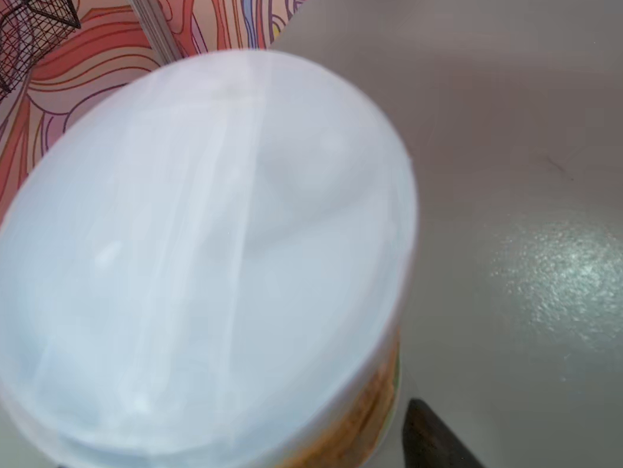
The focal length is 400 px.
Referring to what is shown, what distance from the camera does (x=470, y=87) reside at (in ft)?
0.600

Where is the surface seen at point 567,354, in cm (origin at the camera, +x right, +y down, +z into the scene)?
(7.2, 3.1, 12.8)

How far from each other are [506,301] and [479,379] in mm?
25

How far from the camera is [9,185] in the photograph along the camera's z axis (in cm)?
59.0

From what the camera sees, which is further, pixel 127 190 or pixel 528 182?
pixel 528 182

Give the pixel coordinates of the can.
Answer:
(201, 266)

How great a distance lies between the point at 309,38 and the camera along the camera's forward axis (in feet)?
0.716

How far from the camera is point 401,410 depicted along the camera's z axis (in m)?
0.127

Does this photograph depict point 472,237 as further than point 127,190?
Yes

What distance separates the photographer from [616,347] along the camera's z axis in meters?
0.128

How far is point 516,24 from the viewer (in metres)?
0.196

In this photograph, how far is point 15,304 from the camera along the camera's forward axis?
0.058 meters

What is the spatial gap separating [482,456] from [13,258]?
12.2 cm

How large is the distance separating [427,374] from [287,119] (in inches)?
3.72

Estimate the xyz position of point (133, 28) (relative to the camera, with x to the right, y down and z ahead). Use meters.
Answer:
(-0.334, -0.361, 0.676)

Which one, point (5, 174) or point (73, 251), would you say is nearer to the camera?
point (73, 251)

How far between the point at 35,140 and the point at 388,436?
2.316ft

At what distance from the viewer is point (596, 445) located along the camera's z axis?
117 millimetres
